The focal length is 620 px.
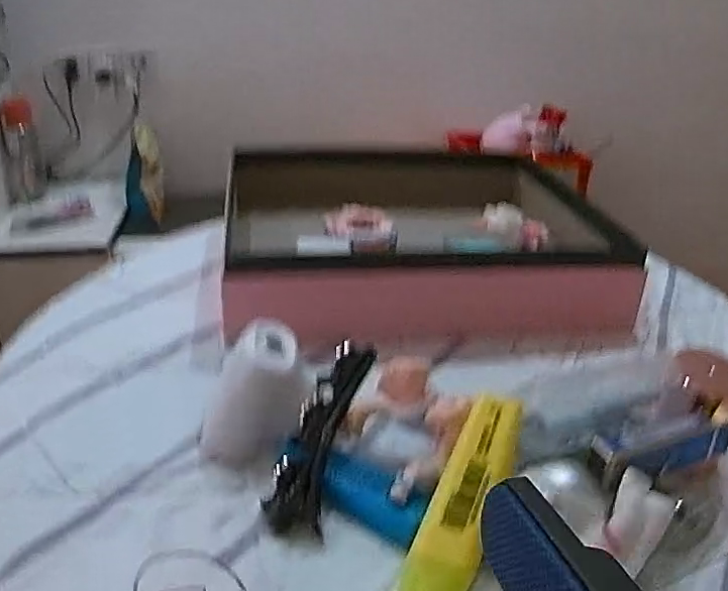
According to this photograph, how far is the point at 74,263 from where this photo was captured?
1.138m

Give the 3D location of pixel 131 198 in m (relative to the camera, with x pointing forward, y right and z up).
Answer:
(1.293, -0.506, 0.218)

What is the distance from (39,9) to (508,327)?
1.372m

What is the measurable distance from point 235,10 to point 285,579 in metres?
1.372

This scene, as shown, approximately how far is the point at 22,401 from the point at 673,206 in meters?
1.923

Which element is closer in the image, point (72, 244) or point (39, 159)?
point (72, 244)

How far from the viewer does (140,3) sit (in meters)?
1.268

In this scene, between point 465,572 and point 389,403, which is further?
point 389,403

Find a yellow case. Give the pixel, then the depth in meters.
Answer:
[454,527], 0.211 meters

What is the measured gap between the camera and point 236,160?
53.2 cm

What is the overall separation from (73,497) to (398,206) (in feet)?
1.329

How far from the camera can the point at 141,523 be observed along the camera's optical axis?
22.8 centimetres

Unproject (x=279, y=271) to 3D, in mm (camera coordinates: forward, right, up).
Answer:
(343, -47, 13)

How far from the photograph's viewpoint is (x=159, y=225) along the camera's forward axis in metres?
1.308

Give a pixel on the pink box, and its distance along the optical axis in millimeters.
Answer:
[424,289], 364 millimeters

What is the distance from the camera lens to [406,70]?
1461mm

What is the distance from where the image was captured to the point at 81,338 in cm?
34.6

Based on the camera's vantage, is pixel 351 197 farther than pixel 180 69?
No

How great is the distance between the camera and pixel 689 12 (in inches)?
59.39
